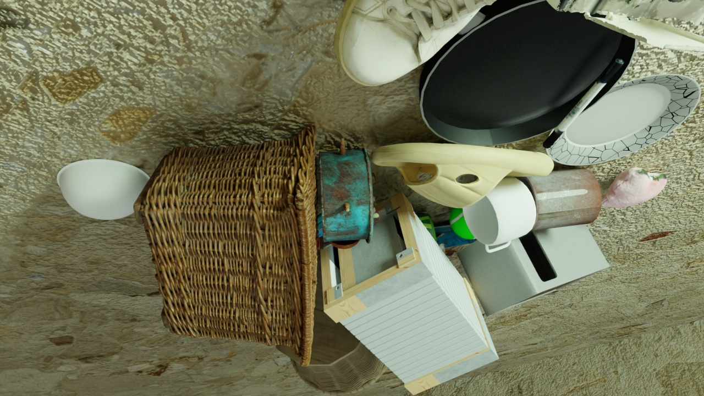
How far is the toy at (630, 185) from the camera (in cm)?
82.0
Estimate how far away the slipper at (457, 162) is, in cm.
64.6
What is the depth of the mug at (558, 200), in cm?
78.2
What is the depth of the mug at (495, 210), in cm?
74.2
